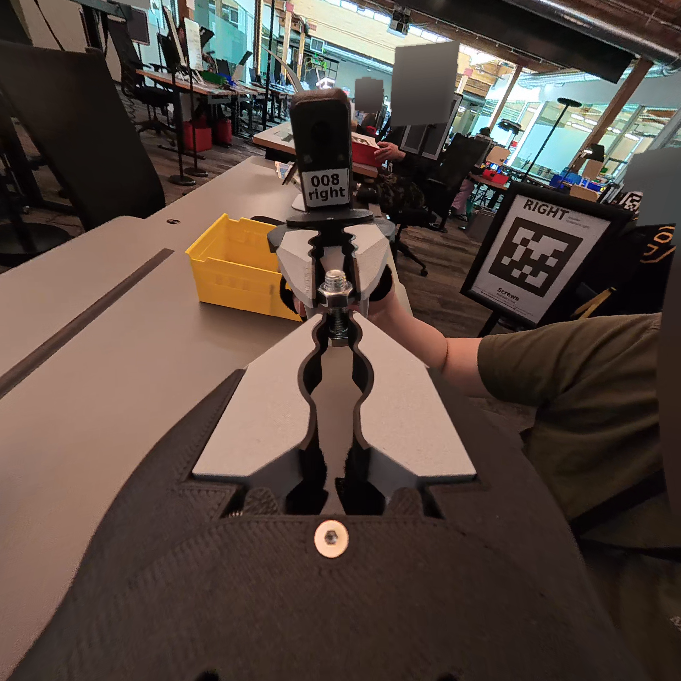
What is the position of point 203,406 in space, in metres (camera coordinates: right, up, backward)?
(-0.039, -0.019, -0.082)

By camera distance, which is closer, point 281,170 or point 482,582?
point 482,582

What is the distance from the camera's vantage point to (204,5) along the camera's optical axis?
471.5cm

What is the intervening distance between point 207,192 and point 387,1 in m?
6.475

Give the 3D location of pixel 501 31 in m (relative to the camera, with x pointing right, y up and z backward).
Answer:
(2.537, 4.860, -4.497)

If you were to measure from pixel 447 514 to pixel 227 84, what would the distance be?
18.927ft

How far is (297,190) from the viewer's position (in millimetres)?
1359

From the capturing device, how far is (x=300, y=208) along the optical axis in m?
1.162

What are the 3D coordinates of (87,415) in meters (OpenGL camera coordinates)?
(-0.299, -0.088, -0.337)

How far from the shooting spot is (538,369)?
36.8 centimetres

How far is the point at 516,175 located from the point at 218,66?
525.7 cm

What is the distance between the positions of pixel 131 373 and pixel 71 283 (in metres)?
0.248

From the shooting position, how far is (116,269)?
55.4 cm

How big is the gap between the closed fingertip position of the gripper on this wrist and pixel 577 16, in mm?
6847

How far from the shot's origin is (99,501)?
279 millimetres

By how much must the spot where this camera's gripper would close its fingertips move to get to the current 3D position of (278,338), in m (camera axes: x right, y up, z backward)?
(-0.112, -0.010, -0.369)

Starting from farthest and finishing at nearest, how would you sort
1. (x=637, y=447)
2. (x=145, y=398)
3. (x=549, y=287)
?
1. (x=549, y=287)
2. (x=145, y=398)
3. (x=637, y=447)

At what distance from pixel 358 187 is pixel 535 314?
4.100 feet

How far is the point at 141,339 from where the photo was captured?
17.35 inches

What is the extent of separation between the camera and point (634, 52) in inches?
168.14

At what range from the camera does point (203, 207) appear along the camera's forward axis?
3.118 ft

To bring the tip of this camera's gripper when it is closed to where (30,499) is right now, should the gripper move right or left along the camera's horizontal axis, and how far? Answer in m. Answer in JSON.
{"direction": "left", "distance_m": 0.290}

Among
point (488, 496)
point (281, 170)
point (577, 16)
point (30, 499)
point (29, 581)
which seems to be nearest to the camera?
point (488, 496)

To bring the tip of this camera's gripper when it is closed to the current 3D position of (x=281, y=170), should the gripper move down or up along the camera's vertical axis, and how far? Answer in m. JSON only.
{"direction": "up", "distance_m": 0.900}

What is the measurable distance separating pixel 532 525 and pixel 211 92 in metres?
4.552

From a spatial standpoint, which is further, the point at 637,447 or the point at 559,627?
the point at 637,447

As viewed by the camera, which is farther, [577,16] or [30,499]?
[577,16]
